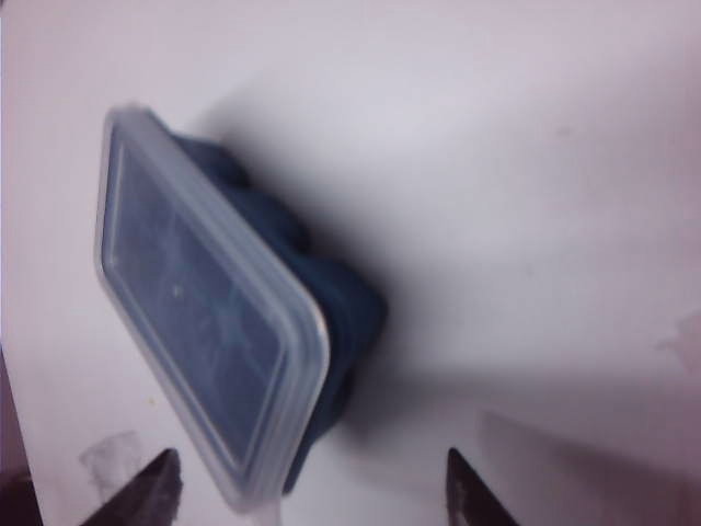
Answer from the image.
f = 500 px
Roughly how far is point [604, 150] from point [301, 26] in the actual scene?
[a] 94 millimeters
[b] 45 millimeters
[a]
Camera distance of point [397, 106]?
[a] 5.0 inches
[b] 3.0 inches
[a]
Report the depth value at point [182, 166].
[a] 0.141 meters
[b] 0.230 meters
[a]
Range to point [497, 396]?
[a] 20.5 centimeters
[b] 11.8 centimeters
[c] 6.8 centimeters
[b]
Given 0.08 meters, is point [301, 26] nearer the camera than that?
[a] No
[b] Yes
[a]
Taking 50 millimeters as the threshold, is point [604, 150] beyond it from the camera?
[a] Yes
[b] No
[a]
